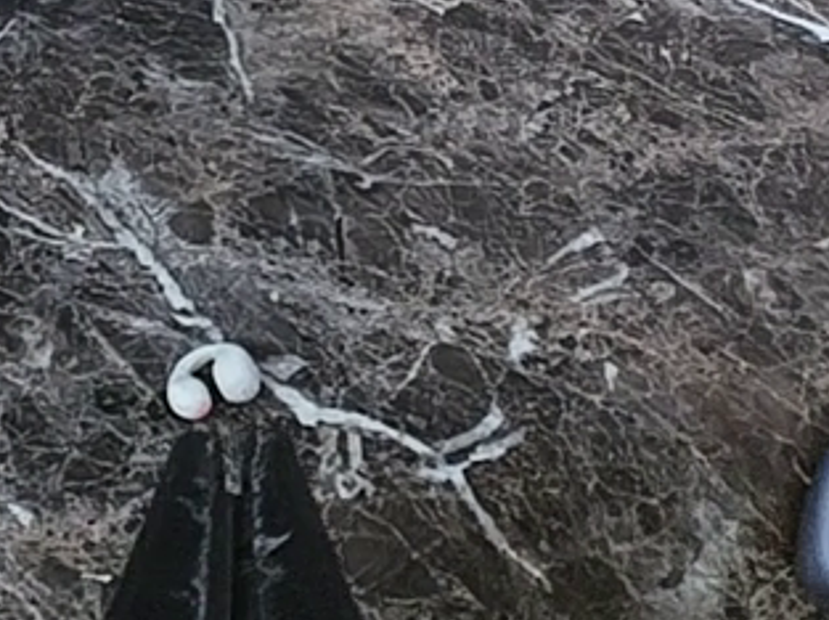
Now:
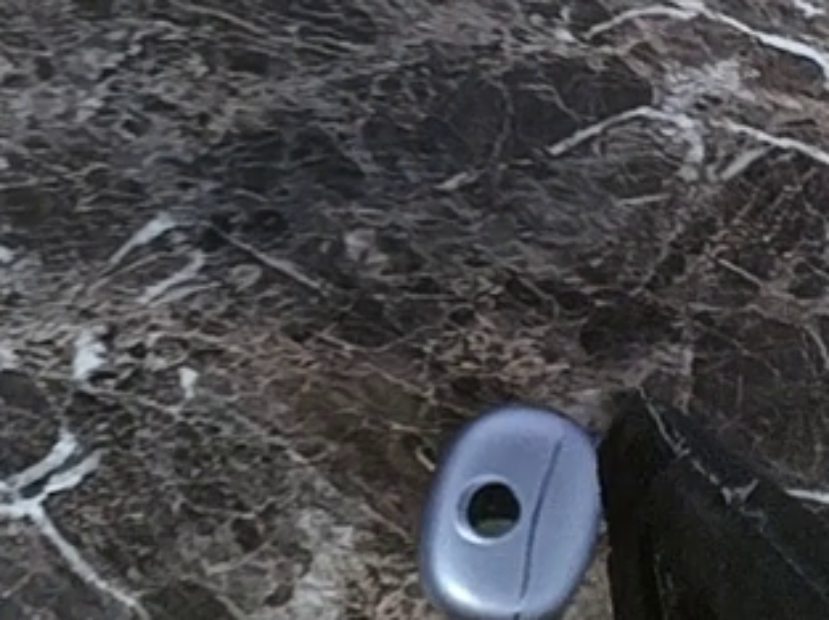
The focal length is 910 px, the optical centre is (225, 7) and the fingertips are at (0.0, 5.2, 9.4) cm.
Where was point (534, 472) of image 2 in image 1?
out of view
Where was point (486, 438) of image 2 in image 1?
out of view
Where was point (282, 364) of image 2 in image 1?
[690, 370]
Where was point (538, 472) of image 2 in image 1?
out of view
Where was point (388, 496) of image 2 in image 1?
[767, 498]
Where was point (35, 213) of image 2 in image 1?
[480, 210]
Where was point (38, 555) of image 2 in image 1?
[454, 520]
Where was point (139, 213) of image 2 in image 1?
[573, 225]
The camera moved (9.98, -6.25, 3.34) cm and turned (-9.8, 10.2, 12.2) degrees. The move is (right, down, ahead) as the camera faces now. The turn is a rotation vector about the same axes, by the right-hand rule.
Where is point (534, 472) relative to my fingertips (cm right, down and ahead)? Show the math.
Same point in image 1: out of view, so can't triangulate
Depth ≈ 20.4 cm
Right of the camera ≈ 8.0 cm
Down from the camera ≈ 11.9 cm
Offset = (right, down, depth) - fingertips = (8.0, 11.9, 20.4) - (0.0, 5.2, 9.4) = (8.0, 6.7, 11.0) cm
Is that point where the fingertips would close? no
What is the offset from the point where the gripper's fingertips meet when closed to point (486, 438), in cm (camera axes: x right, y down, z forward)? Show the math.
Same point in image 1: out of view, so can't triangulate
Depth ≈ 21.3 cm
Right of the camera ≈ 6.8 cm
Down from the camera ≈ 11.3 cm
Offset = (right, down, depth) - fingertips = (6.8, 11.3, 21.3) - (0.0, 5.2, 9.4) = (6.8, 6.1, 11.9) cm
Is that point where the fingertips would close? no
